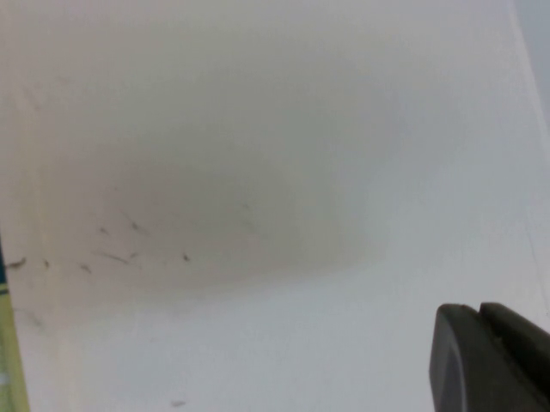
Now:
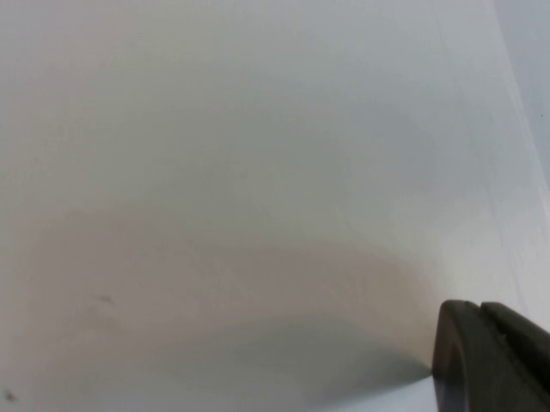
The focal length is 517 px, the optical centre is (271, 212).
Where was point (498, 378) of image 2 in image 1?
on the gripper
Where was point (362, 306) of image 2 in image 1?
[403, 269]
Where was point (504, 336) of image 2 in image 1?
on the gripper
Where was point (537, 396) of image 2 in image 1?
on the gripper
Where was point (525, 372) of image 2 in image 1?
on the gripper
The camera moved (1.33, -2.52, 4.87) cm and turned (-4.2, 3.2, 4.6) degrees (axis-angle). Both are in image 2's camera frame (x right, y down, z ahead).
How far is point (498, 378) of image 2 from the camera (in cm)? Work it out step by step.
Match in image 1: it moves with the camera, so can't triangulate
Estimated depth: about 8.1 cm
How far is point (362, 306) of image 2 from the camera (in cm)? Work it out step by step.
Match in image 1: (403, 269)
Lens distortion: small
Corrected for the turn = (403, 269) rotated by (4.2, -3.2, -4.6) degrees = (375, 221)
Parallax in y = 221 - 306 = -85 px
Pixels from centre = 221 - 212 = 9 px
Depth = (focal length * move down - pixels from centre * move ahead) / parallax = (517 * (-2.52) - 9 * 4.87) / (-85) = (-1302.84 - 43.83) / (-85) = -1346.67 / (-85) = 15.8 cm
